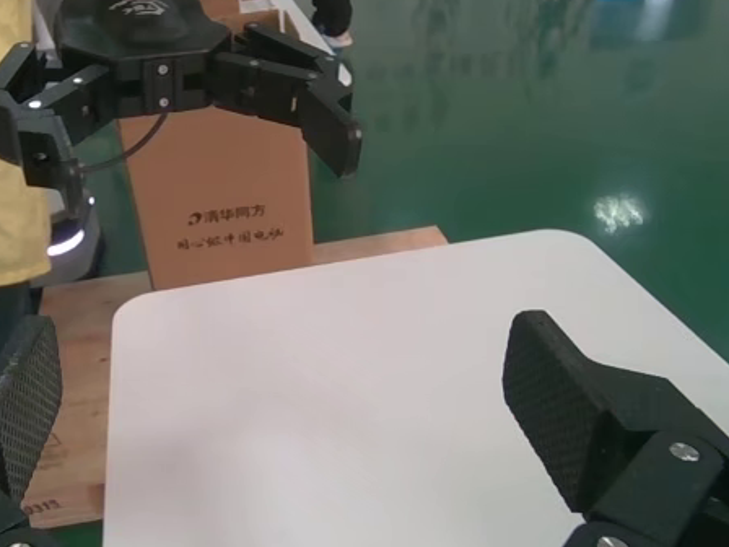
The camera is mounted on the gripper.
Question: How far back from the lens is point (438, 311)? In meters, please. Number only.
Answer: 0.775

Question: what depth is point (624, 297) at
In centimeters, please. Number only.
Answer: 80.5

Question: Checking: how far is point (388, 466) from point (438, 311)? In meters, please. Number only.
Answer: 0.227

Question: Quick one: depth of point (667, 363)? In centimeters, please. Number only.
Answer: 71.5

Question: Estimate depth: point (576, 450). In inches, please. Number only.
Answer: 5.0

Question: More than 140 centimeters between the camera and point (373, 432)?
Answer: No

